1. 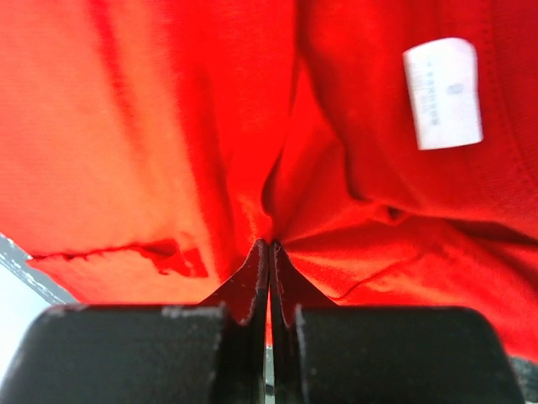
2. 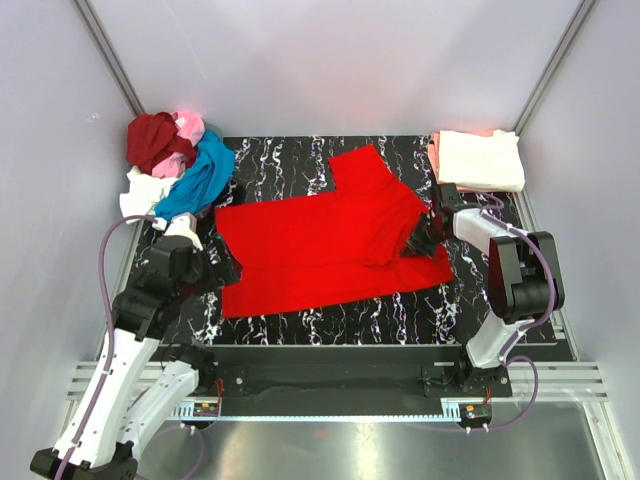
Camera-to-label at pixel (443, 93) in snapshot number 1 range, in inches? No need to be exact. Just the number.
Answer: 4
